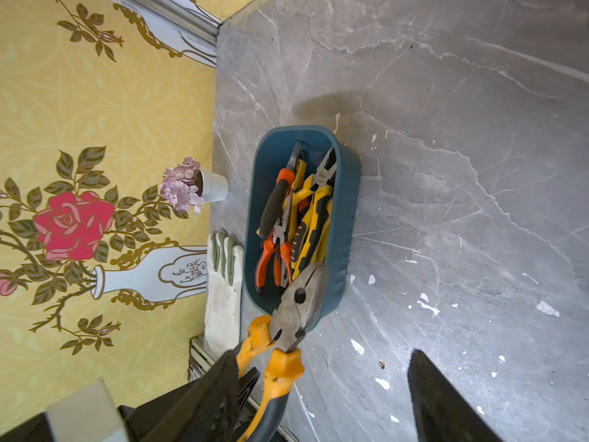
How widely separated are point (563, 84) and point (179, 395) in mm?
379

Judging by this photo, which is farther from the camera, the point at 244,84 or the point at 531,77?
the point at 244,84

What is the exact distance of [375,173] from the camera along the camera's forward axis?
307 millimetres

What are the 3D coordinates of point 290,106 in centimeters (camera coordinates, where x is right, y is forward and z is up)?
(-0.4, 41.9, 17.9)

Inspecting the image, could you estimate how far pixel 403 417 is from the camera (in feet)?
0.920

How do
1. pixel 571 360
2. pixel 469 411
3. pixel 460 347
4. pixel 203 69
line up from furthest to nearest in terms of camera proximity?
pixel 203 69
pixel 460 347
pixel 571 360
pixel 469 411

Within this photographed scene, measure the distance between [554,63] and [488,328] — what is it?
226 millimetres

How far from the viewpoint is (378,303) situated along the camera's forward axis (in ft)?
0.997

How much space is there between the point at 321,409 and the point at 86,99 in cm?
64.7

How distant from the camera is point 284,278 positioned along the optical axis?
14.14 inches

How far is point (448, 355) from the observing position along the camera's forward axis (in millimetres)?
247

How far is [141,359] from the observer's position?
0.622 metres

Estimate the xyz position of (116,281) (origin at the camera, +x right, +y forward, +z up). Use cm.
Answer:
(-37.5, 56.8, -12.1)

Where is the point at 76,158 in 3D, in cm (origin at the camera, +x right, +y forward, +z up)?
(-40.0, 50.1, 10.8)

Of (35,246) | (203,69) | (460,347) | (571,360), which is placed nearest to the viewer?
(571,360)

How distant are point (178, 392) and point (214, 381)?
0.468 ft

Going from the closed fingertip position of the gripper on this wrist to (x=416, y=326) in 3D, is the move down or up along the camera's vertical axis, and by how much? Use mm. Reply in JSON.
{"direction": "down", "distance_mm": 61}

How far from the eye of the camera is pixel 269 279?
38.3 cm

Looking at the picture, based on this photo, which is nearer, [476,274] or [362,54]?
[476,274]

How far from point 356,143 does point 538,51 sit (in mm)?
186

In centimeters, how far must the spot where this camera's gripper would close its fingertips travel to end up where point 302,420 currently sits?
39.1

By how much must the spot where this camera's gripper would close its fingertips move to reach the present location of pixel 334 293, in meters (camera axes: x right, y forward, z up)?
(0.042, 0.219, -0.035)

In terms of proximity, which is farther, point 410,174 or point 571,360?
point 410,174

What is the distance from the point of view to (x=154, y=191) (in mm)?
589

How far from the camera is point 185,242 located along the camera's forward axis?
646mm

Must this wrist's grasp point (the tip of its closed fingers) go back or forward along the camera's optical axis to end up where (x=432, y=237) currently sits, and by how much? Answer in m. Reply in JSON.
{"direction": "forward", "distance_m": 0.164}

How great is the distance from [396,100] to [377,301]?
0.756 ft
